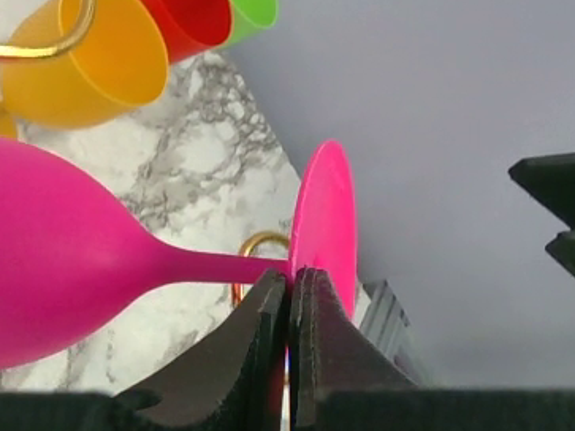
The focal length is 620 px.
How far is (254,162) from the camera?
0.758m

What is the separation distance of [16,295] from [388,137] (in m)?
0.667

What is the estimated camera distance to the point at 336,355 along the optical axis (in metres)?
0.090

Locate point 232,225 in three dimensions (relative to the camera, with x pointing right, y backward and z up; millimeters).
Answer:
(-60, -691, -11)

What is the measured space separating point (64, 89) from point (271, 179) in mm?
426

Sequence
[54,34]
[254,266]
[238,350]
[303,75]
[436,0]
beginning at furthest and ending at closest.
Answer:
[303,75] → [436,0] → [54,34] → [254,266] → [238,350]

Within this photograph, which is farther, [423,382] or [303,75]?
[423,382]

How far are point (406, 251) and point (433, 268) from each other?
4.6 cm

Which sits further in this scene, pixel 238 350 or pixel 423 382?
pixel 423 382

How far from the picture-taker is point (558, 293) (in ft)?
2.705

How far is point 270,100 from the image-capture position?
833 mm

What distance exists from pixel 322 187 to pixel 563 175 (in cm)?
22.8

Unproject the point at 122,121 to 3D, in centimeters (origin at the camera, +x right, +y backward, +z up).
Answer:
(-15.6, -59.8, 9.0)

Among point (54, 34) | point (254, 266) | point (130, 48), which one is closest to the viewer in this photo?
point (254, 266)

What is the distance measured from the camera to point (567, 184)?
345mm

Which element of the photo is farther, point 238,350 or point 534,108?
point 534,108

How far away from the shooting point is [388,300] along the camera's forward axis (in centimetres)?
93.2

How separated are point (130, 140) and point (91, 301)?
0.442 metres

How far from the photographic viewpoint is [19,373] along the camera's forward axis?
0.455 m

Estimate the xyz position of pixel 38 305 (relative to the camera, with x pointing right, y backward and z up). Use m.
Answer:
(-0.068, -0.175, -0.025)

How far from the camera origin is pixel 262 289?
126mm

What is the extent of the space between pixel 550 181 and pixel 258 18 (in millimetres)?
311

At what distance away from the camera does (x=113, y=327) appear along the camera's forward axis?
52.9 cm
